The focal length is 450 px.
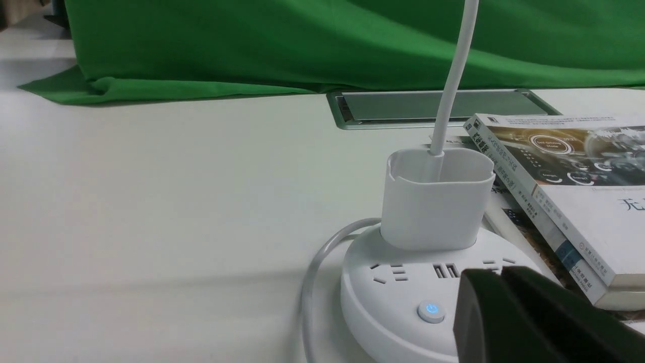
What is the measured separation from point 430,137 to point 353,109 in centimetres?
10.7

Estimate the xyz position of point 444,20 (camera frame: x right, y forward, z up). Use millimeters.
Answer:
(152, 577, 210)

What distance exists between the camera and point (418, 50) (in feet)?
1.888

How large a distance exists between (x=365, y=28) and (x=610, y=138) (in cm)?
29.3

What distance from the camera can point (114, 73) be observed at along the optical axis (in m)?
0.569

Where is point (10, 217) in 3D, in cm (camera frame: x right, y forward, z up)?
(-26.4, 38.4, -2.5)

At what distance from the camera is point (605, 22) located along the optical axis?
24.17 inches

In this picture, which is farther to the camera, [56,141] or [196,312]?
[56,141]

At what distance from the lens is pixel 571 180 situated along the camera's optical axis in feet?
1.219

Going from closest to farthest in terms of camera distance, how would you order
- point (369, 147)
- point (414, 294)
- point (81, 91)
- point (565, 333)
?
point (565, 333) → point (414, 294) → point (369, 147) → point (81, 91)

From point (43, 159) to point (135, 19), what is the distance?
0.631 ft

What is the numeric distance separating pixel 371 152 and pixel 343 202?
0.097m

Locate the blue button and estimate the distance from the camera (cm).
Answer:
[432,310], 25.6 cm

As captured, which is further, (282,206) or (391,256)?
(282,206)

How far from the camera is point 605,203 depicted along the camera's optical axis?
1.135ft

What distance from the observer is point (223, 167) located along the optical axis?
17.74 inches

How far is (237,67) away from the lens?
575 millimetres

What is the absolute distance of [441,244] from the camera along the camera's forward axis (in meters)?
0.301
